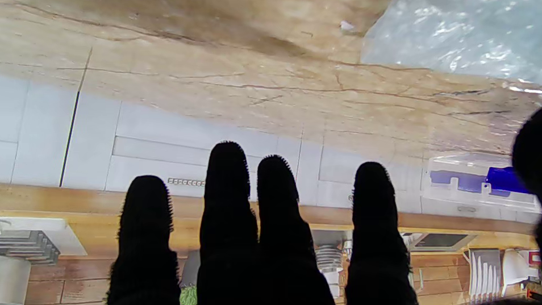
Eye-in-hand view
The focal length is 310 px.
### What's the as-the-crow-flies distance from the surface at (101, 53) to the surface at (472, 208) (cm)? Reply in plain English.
The estimated distance from the surface at (472, 208) to the surface at (101, 53) is 93.1 centimeters.

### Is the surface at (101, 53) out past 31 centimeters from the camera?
Nope

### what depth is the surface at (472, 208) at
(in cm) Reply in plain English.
Measured from the camera, the surface at (472, 208) is 82.9 centimeters away.

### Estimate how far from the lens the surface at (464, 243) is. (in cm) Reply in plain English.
Along the camera's viewing axis, the surface at (464, 243) is 81.4 centimeters out.

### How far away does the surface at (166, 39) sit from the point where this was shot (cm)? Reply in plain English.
The camera sees the surface at (166, 39) at a depth of 19.5 centimeters.

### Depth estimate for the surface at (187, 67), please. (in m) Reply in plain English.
Measured from the camera, the surface at (187, 67) is 0.238 meters away.

